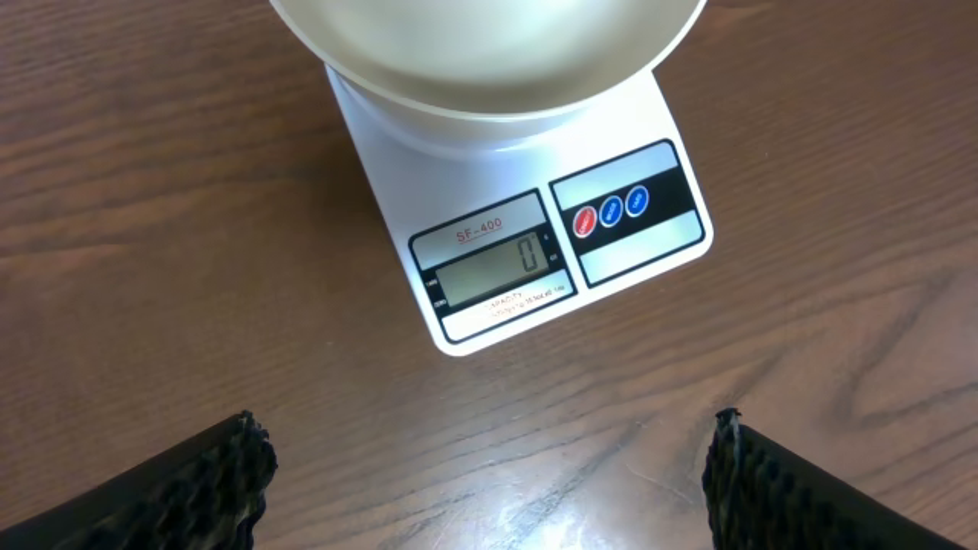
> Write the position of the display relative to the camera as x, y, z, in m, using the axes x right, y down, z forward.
[0.008, -0.007, 0.238]
